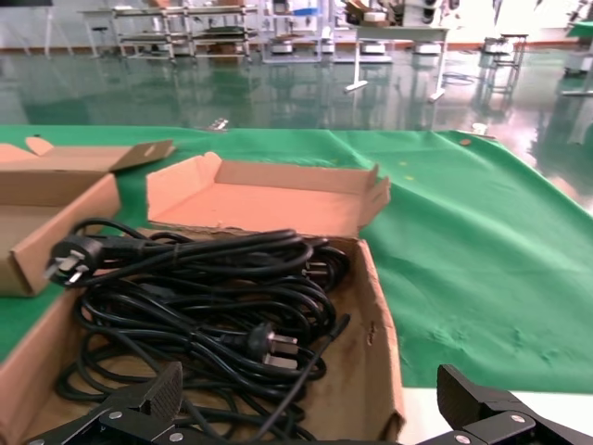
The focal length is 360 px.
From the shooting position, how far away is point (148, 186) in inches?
15.69

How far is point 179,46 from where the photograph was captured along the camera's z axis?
4966 mm

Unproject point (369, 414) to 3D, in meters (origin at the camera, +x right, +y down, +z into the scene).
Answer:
(0.045, 0.120, 0.227)

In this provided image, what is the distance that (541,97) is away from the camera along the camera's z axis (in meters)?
3.172

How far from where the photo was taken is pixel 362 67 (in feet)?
13.855

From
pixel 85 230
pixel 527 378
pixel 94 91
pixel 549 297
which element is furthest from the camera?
pixel 94 91

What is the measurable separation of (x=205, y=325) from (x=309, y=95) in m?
3.471

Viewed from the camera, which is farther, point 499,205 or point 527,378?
point 499,205

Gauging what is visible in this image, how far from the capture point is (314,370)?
0.836ft

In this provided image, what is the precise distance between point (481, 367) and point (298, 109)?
3.080 m

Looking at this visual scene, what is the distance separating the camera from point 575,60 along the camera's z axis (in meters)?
3.721

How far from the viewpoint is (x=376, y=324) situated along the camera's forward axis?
25.5 cm

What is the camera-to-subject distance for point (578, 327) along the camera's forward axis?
298 mm

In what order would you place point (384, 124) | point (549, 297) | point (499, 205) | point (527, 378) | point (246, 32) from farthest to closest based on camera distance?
point (246, 32), point (384, 124), point (499, 205), point (549, 297), point (527, 378)

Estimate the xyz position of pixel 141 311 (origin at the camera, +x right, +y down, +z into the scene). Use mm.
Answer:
(-119, 66, 275)

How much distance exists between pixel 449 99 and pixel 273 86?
172.0cm

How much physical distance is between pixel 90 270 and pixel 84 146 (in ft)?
1.645

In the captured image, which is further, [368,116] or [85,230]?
[368,116]

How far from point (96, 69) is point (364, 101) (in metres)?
3.596

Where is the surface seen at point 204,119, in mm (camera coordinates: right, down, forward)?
(-788, -882, 3040)

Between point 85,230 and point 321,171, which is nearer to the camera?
point 85,230

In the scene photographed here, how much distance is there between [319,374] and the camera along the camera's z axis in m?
0.249

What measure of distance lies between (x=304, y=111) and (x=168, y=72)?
7.568 feet
